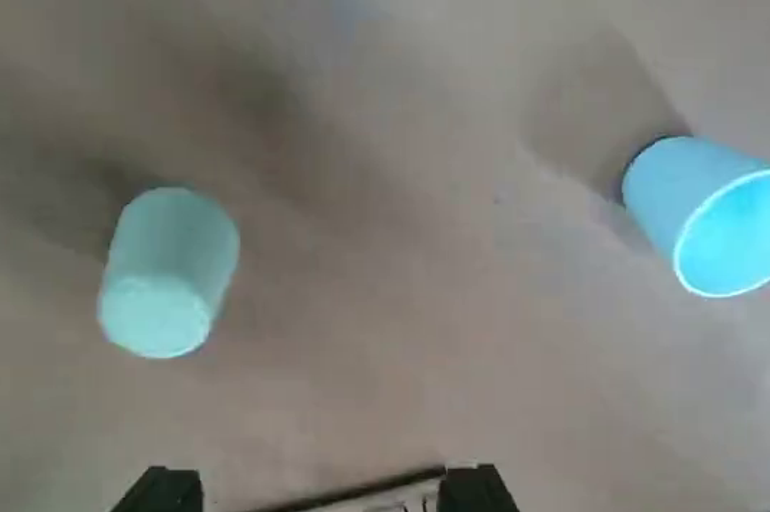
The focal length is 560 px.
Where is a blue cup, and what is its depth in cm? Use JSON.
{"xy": [731, 216], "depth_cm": 33.4}
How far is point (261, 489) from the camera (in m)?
0.501
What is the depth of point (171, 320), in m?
0.286
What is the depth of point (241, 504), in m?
0.510
